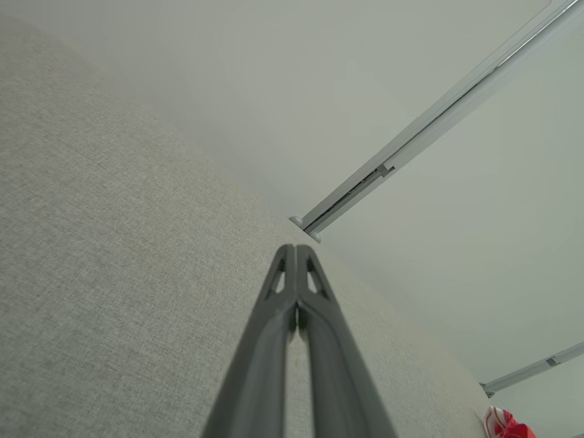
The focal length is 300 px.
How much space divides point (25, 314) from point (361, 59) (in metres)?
0.646

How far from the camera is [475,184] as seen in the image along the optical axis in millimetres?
718

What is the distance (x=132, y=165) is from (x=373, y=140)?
543 millimetres

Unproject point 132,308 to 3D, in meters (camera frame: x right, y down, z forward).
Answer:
(-0.096, 0.055, 0.180)

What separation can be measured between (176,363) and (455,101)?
27.99 inches

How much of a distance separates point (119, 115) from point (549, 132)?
836 millimetres

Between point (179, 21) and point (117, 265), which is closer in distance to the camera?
point (117, 265)

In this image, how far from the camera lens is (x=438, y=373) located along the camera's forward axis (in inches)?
18.19

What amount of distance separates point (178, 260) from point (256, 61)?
0.520 meters

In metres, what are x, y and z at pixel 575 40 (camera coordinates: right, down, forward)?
(0.564, -0.358, 0.557)

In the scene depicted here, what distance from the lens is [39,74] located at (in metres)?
0.268

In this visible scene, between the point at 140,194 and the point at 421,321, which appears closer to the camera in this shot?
the point at 140,194

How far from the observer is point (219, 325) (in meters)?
0.215

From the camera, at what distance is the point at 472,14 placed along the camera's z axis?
1.813 ft

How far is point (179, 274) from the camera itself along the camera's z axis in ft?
0.724

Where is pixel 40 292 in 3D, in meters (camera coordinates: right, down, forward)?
(-0.130, 0.038, 0.152)

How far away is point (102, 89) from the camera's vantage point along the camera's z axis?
32.6cm

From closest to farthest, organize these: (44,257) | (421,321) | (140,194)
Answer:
1. (44,257)
2. (140,194)
3. (421,321)

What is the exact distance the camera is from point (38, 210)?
180 millimetres

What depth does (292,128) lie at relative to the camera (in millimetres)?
677

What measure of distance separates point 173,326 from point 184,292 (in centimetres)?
2.9

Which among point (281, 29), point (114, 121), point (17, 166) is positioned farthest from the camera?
point (281, 29)

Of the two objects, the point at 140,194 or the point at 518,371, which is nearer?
the point at 140,194
